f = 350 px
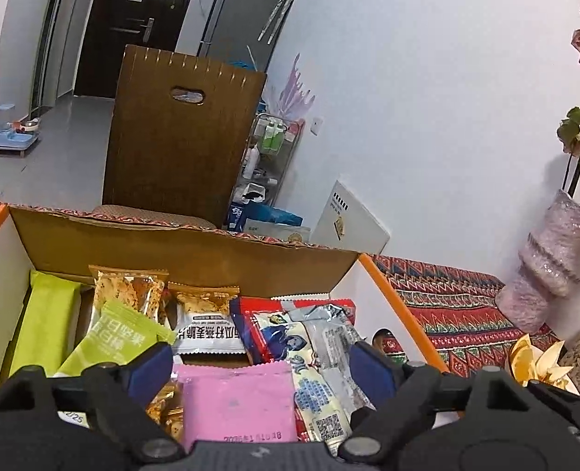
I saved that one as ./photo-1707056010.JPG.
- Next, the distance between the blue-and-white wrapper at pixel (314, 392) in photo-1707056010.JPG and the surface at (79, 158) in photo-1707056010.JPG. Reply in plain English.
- In the real scene, the blue-and-white wrapper at pixel (314, 392) in photo-1707056010.JPG and the surface at (79, 158) in photo-1707056010.JPG are separated by 2398 mm, point to point.
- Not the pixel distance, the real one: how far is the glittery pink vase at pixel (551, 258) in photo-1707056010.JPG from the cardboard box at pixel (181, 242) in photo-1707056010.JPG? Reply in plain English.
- The Euclidean distance from the glittery pink vase at pixel (551, 258) in photo-1707056010.JPG to the cardboard box at pixel (181, 242) in photo-1707056010.JPG measures 515 mm.
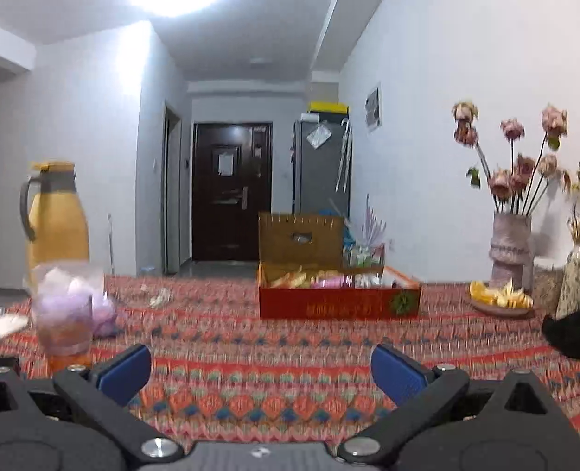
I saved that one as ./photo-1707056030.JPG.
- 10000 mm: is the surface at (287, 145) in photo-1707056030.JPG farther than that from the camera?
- no
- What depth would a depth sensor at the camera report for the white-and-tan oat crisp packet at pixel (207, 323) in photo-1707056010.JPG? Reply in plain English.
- The camera's distance to the white-and-tan oat crisp packet at pixel (207, 323) in photo-1707056010.JPG comes out to 230 mm.
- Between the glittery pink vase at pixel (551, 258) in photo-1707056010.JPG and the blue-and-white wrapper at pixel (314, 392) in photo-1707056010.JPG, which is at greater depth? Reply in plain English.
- Given the glittery pink vase at pixel (551, 258) in photo-1707056010.JPG and the blue-and-white wrapper at pixel (314, 392) in photo-1707056010.JPG, the farther one from the lens is the glittery pink vase.
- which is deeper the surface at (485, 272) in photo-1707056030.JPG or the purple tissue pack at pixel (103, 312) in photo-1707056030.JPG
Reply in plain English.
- Of the surface at (485, 272) in photo-1707056030.JPG and the purple tissue pack at pixel (103, 312) in photo-1707056030.JPG, the camera is farther from the surface at (485, 272) in photo-1707056030.JPG.
